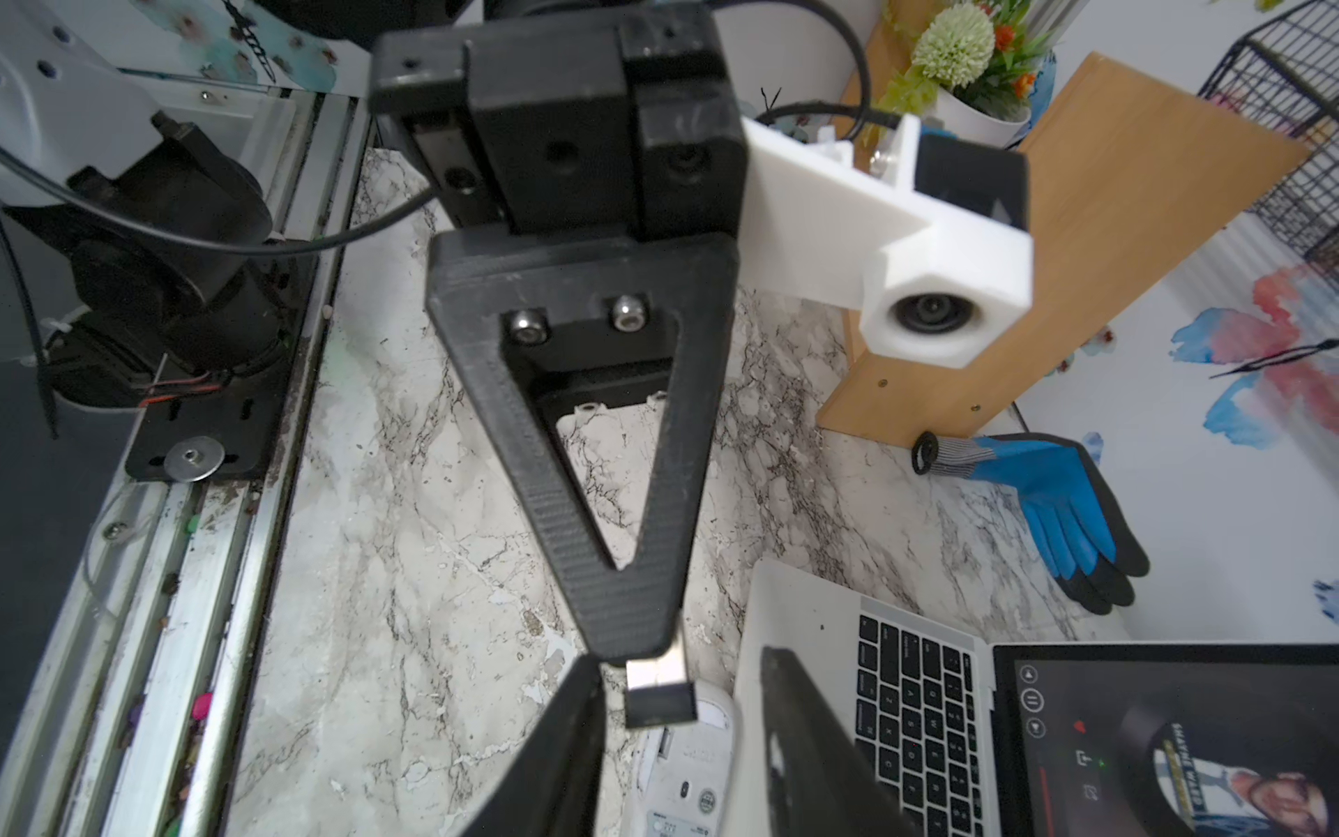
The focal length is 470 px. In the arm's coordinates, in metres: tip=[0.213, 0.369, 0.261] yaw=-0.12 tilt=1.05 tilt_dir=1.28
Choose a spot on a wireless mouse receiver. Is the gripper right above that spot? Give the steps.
Wireless mouse receiver: at (656, 692)
Where the gripper would land: (676, 682)
Offset right in the image ≈ -0.007 m
Offset up in the image ≈ -0.003 m
Image right, in the arm's axes = (cos(yaw), sin(yaw)) = (cos(-0.12), sin(-0.12)) = (0.993, -0.120)
Image up, in the arm's axes = (-sin(yaw), cos(yaw)) = (0.120, 0.993)
Move = offset right × image right + offset up × image up = -0.007 × (0.993, -0.120) + (-0.003) × (0.120, 0.993) = (-0.007, -0.002) m
Target = tip + move = (0.213, 0.369) + (-0.007, -0.002) = (0.206, 0.367) m
Length of the move = √((-0.007)² + (-0.002)²) = 0.007 m
Lined up (within 0.02 m)? 0.007 < 0.02, so yes
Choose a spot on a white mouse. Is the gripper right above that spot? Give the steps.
White mouse: at (687, 783)
Where the gripper would land: (676, 682)
Offset right in the image ≈ 0.072 m
Offset up in the image ≈ -0.032 m
Image right, in the arm's axes = (cos(yaw), sin(yaw)) = (cos(-0.12), sin(-0.12)) = (0.993, -0.120)
Image up, in the arm's axes = (-sin(yaw), cos(yaw)) = (0.120, 0.993)
Move = offset right × image right + offset up × image up = 0.072 × (0.993, -0.120) + (-0.032) × (0.120, 0.993) = (0.068, -0.040) m
Target = tip + move = (0.213, 0.369) + (0.068, -0.040) = (0.281, 0.329) m
Length of the move = √(0.068² + (-0.040)²) = 0.079 m
Lined up (within 0.02 m)? 0.079 ≥ 0.02, so no
